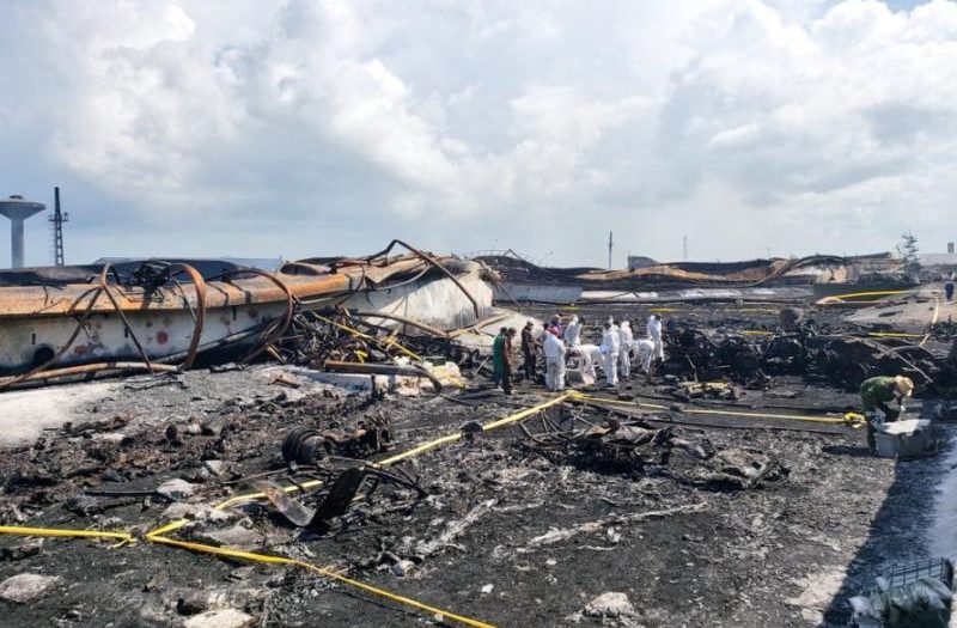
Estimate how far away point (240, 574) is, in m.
5.945
